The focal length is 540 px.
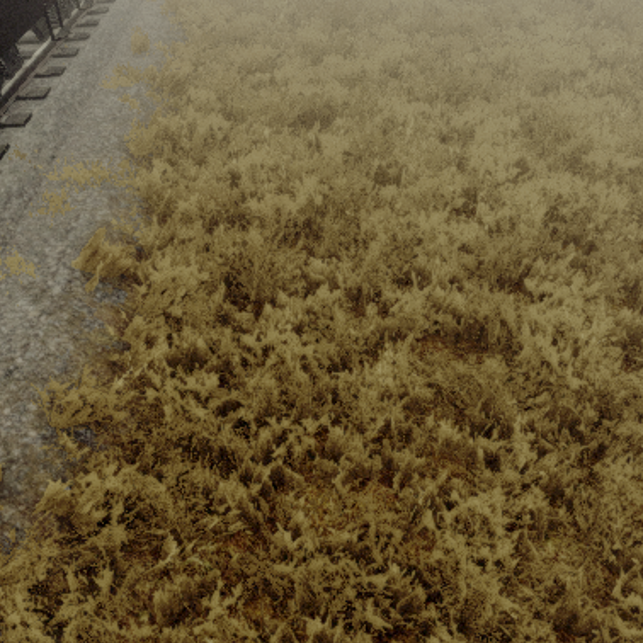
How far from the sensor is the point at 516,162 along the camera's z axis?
7187 mm

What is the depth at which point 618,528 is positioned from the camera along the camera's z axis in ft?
11.7

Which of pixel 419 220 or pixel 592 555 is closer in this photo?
pixel 592 555

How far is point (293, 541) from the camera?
3.65 metres

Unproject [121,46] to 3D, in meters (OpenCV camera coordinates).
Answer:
(-3.94, -5.40, 10.13)

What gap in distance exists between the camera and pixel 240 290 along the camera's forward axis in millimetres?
5590

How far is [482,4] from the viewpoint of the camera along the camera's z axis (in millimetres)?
12107

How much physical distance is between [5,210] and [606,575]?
6134 mm

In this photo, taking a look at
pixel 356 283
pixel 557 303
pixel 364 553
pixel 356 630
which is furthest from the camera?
pixel 356 283

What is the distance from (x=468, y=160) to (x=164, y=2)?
393 inches

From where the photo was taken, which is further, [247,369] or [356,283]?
[356,283]

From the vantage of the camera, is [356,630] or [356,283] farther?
[356,283]

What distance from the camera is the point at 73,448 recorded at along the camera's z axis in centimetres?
363

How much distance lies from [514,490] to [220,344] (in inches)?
96.0

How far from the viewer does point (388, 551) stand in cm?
334

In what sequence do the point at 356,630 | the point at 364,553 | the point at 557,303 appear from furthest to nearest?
the point at 557,303 → the point at 364,553 → the point at 356,630

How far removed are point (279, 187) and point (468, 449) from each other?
4.01m

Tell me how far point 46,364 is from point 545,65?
8876mm

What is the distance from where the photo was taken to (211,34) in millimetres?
10379

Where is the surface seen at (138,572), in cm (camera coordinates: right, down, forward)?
(-116, 158, 332)

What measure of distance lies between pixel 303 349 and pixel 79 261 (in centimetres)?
241

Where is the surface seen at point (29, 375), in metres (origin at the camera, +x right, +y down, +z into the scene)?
(-2.25, 0.41, 3.91)

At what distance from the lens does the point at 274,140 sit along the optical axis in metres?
7.30
